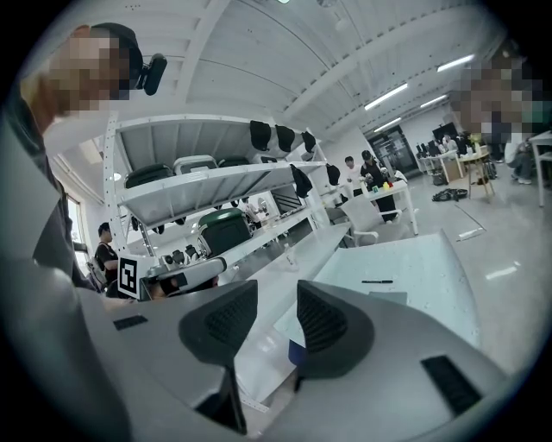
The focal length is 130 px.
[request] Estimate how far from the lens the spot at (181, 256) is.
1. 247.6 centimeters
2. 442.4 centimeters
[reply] 2. 442.4 centimeters
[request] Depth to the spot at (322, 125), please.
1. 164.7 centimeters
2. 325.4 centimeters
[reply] 2. 325.4 centimeters
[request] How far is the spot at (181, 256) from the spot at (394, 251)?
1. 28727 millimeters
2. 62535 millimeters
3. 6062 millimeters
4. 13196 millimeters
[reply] 3. 6062 millimeters
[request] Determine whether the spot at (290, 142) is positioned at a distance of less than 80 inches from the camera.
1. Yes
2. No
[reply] 1. Yes
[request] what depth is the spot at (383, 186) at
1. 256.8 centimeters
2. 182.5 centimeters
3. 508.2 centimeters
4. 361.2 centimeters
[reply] 2. 182.5 centimeters
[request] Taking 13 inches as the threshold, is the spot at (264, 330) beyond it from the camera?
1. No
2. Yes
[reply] 2. Yes
